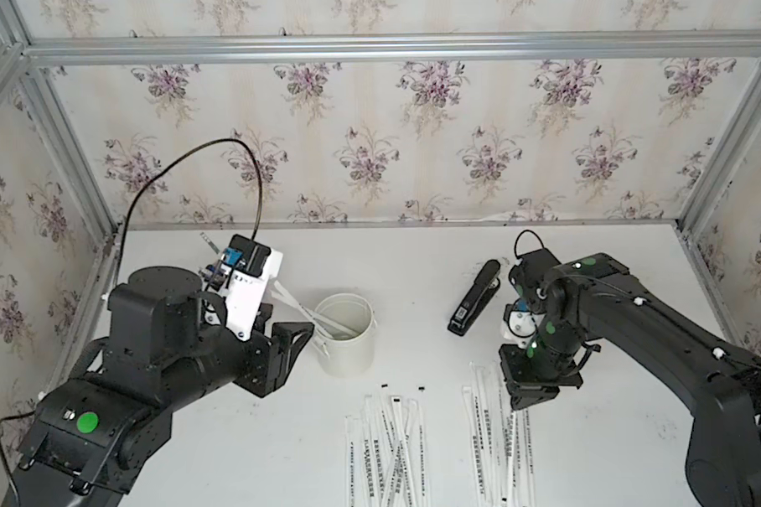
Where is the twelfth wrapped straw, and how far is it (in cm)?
(366, 398), 98.6 cm
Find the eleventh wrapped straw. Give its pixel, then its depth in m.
(421, 417), 0.957 m
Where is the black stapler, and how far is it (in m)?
(481, 292), 1.085 m
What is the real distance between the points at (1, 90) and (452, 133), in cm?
71.7
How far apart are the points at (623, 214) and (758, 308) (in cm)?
31.5
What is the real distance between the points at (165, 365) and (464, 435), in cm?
57.7
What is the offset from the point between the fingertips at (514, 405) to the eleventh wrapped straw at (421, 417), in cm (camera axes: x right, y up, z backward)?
-12.8, -3.5, -7.4
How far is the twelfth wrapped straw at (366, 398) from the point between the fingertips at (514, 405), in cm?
23.9
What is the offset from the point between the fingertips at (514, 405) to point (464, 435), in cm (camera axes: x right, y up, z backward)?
-6.3, -5.8, -6.0
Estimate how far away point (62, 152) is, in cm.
109.4
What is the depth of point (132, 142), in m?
1.123
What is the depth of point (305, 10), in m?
0.950
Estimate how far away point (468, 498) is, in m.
0.879
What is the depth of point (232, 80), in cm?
104.0
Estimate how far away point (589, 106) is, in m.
1.088
